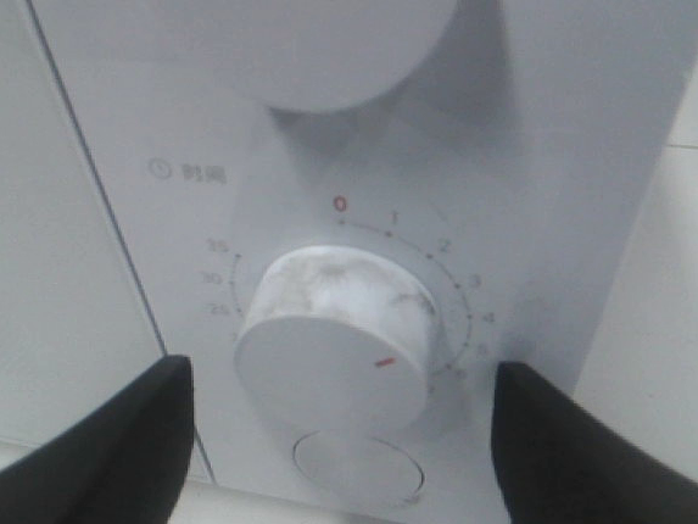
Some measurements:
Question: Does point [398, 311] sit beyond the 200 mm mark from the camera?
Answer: No.

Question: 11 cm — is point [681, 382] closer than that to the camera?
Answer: No.

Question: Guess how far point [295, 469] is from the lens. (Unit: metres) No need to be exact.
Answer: Around 0.17 m.

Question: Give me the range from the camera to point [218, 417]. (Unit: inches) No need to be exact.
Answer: Around 6 in.

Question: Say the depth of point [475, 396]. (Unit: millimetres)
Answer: It's roughly 130 mm from the lens.

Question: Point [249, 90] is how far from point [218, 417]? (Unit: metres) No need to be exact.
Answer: About 0.11 m apart.

